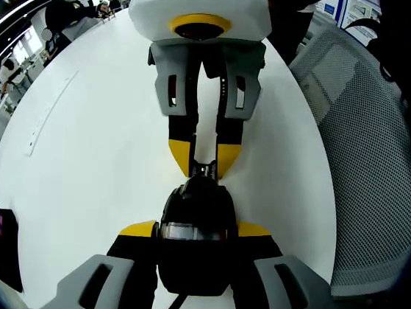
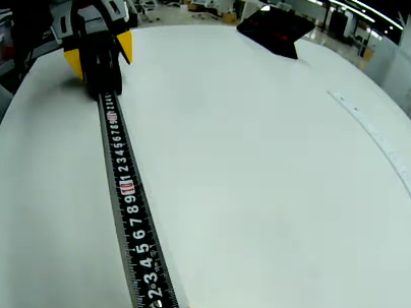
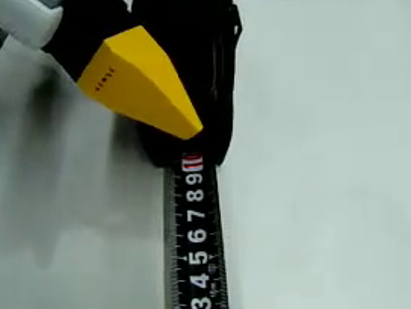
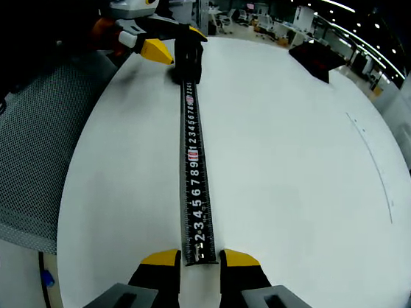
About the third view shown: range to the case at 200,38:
132 mm
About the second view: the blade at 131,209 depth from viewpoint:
143 mm
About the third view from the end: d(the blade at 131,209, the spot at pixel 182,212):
38 mm
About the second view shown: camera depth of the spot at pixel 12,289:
87 mm
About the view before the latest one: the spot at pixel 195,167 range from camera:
155 mm
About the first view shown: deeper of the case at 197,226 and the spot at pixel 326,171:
the spot at pixel 326,171
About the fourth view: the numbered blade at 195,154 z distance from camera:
161 mm
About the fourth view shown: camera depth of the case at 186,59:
237 mm
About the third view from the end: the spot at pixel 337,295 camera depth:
122 mm
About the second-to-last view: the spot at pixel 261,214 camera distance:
157 mm
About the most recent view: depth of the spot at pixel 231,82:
263 mm
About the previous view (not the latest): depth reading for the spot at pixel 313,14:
266 mm
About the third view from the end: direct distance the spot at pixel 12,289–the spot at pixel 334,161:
333 mm
